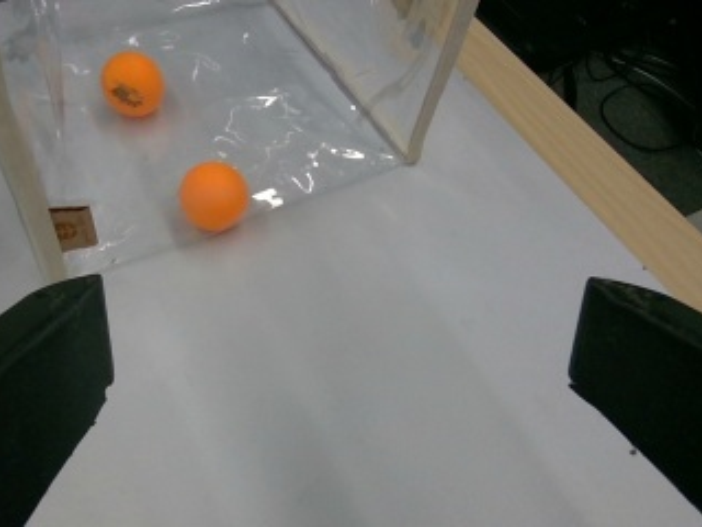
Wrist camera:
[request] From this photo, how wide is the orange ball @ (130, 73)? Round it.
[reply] 4 cm
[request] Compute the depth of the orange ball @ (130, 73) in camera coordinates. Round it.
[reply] 31 cm
